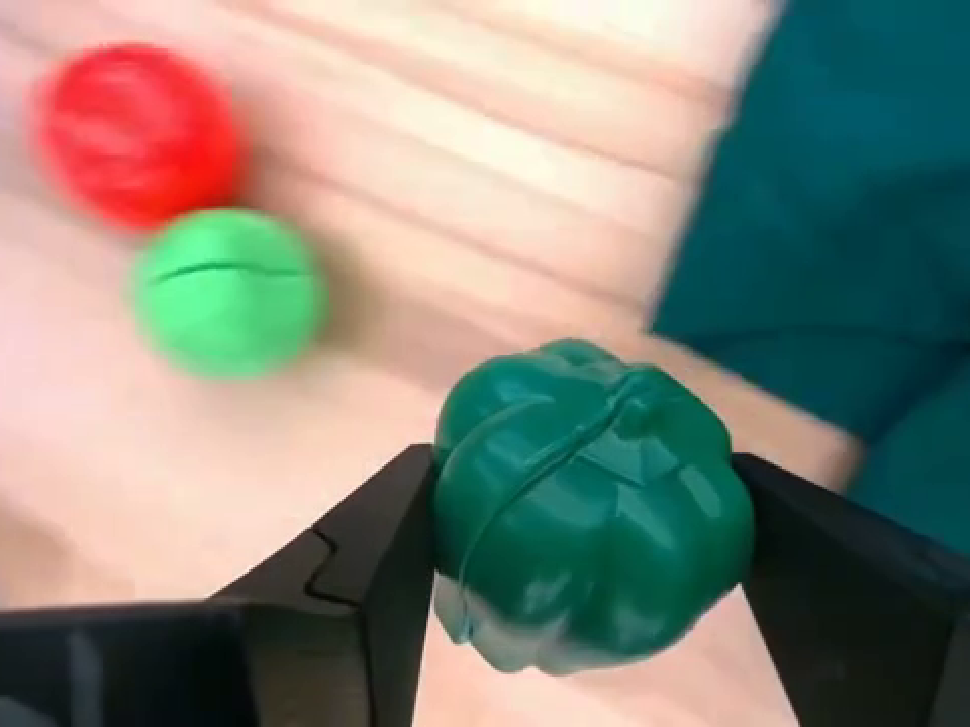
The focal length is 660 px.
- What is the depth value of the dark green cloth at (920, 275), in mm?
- 163mm
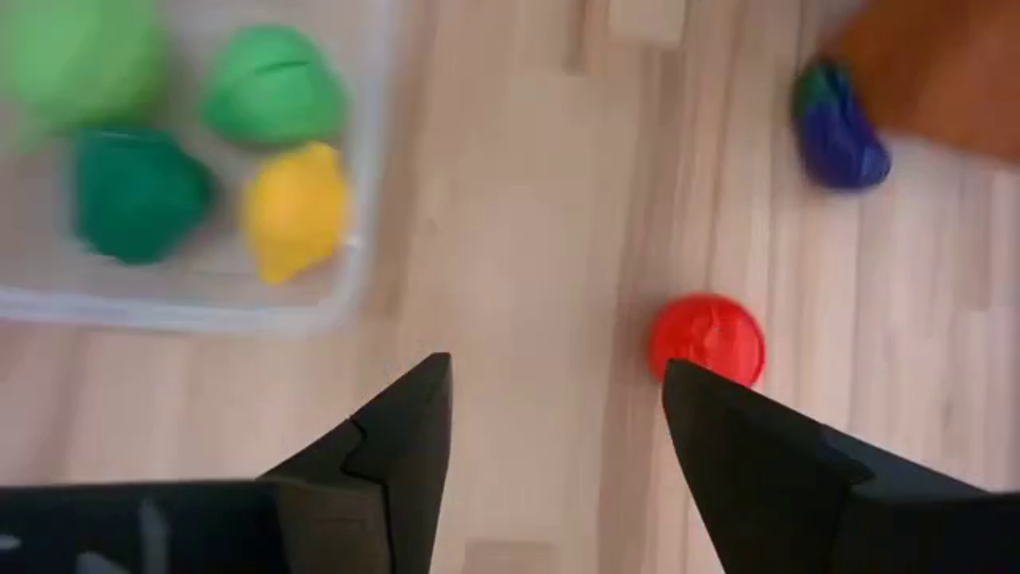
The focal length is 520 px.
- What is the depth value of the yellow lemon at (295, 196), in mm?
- 209mm
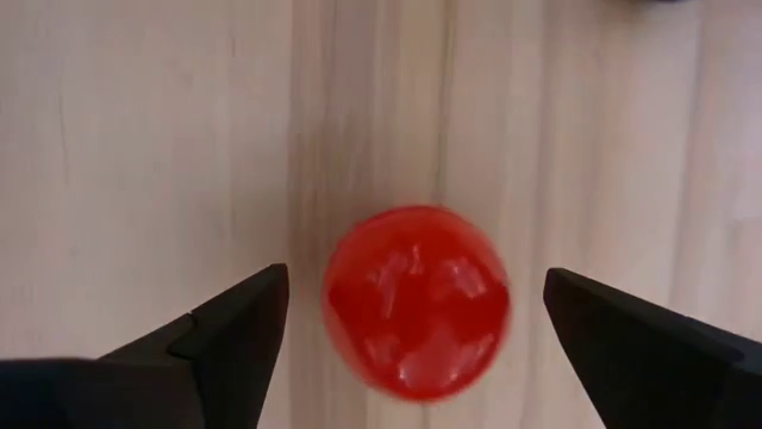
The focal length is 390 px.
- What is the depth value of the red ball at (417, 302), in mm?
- 100mm
